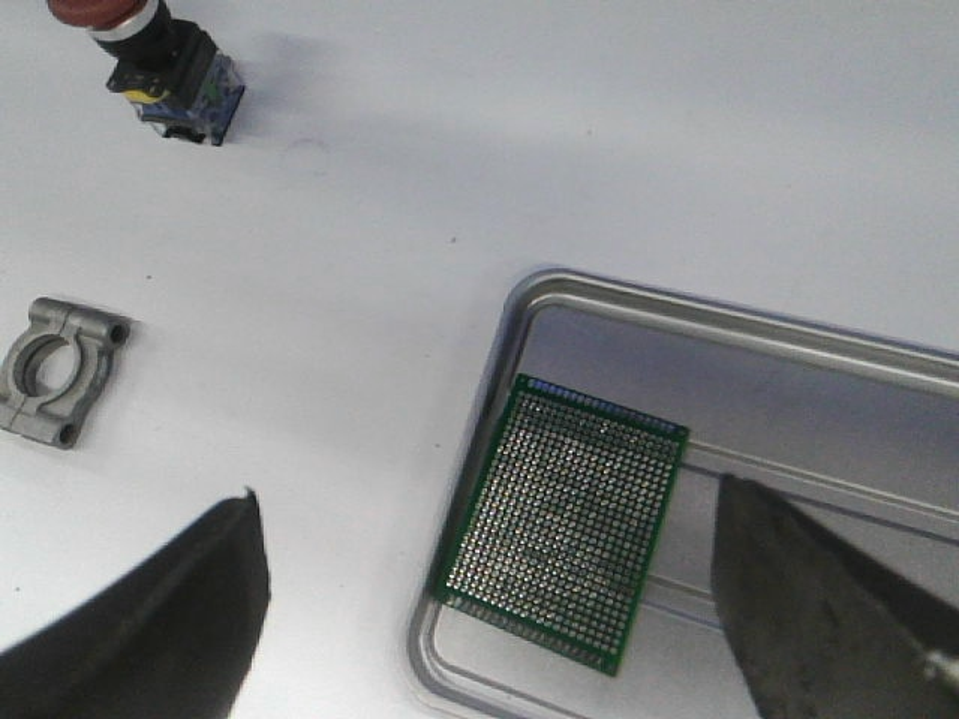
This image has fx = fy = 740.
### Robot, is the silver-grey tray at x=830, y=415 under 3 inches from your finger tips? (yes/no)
no

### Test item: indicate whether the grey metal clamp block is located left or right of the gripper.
left

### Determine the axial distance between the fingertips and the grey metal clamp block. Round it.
6 inches

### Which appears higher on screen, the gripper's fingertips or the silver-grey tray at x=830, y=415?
the silver-grey tray at x=830, y=415

